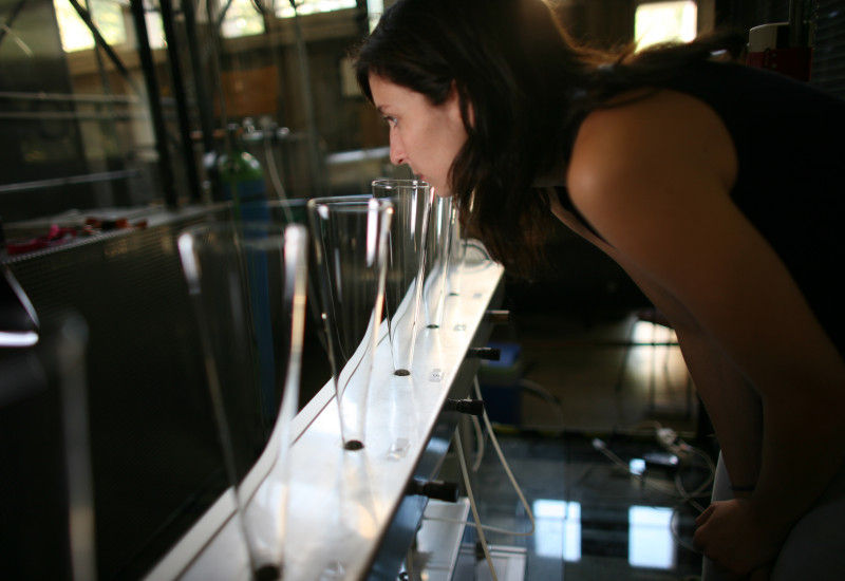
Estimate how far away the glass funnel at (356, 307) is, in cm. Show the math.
Opposite edges: (350, 196), (350, 451)
True span ≈ 27.4 cm
Span in the image = 451 - 196 = 255 px
Focal length ≈ 580 px
Distance = focal length × true span / span in the image = 580 × 27.4 / 255 = 62.3 cm
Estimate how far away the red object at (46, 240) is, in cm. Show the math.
Opposite edges: (9, 254), (72, 227)
True span ≈ 21.0 cm
Span in the image = √((72 - 9)² + (254 - 227)²) = 69 px
Distance = focal length × true span / span in the image = 580 × 21.0 / 69 = 176.5 cm
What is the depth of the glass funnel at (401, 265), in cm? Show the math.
Opposite edges: (386, 179), (407, 375)
True span ≈ 27.6 cm
Span in the image = √((407 - 386)² + (375 - 179)²) = 197 px
Distance = focal length × true span / span in the image = 580 × 27.6 / 197 = 81.3 cm
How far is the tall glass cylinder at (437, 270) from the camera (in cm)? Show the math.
Opposite edges: (441, 197), (432, 328)
True span ≈ 24.0 cm
Span in the image = √((441 - 432)² + (328 - 197)²) = 131 px
Distance = focal length × true span / span in the image = 580 × 24.0 / 131 = 106.3 cm
